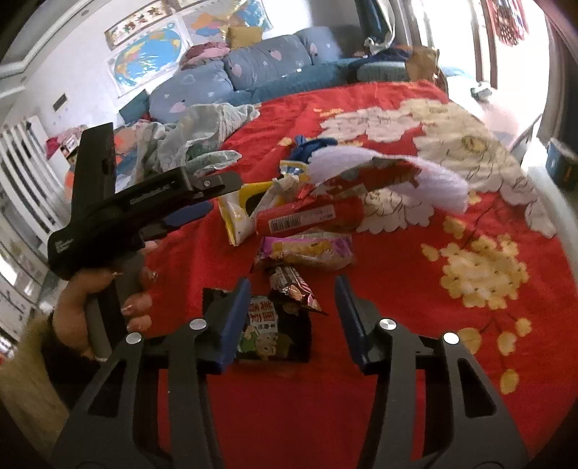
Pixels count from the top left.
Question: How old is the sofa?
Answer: Can't tell from a photo.

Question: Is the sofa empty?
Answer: No, things are on it.

Question: For this image, determine the depth of the yellow wrapper @ x=238, y=213. [inches] A rough figure will do. Reply in plain English.
Answer: Roughly 9 inches.

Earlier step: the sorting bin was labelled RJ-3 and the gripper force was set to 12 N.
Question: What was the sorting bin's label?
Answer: The sorting bin was labelled RJ-3.

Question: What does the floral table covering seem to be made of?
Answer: Fabric, by the look of it.

Question: Which of the purple-and-yellow packet @ x=307, y=249 and pixel x=191, y=237 is the camera farther from? Reply in plain English.
Answer: Probably pixel x=191, y=237.

